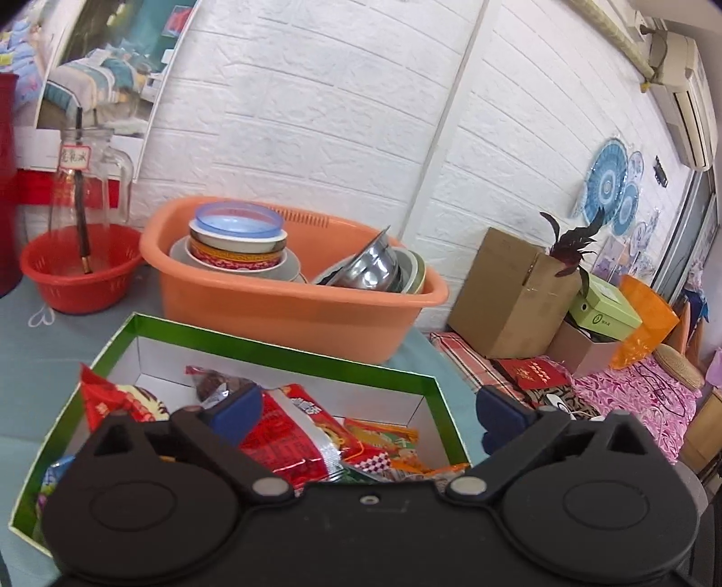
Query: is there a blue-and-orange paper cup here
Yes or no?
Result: No.
Query: Does the surface at <308, 249> lie farther from the camera than the red basket @ <82, 281>? Yes or no?
Result: Yes.
Query: Can you measure the green-rimmed cardboard box @ <288, 354> to the surface at <219, 262>? Use inches.
Result: Best guess: 4.8 in.
